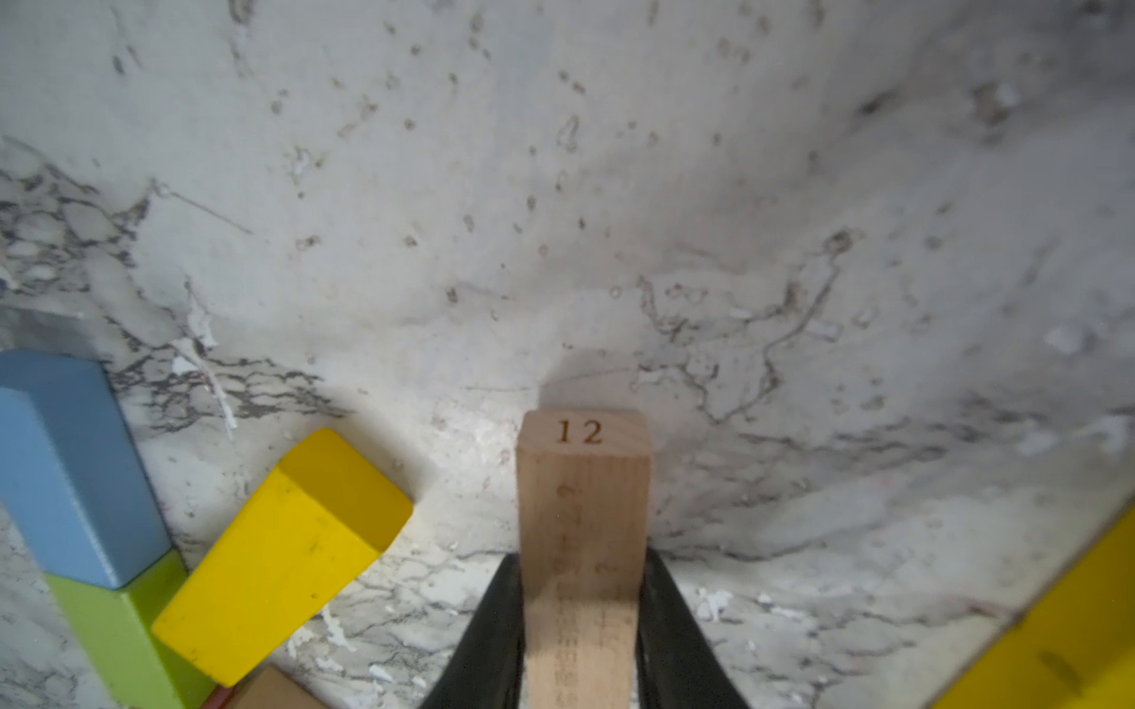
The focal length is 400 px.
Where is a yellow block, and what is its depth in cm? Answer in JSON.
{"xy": [325, 515], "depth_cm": 8.7}
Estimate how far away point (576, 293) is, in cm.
7.6
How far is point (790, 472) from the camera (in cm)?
8.2
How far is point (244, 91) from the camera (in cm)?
7.2
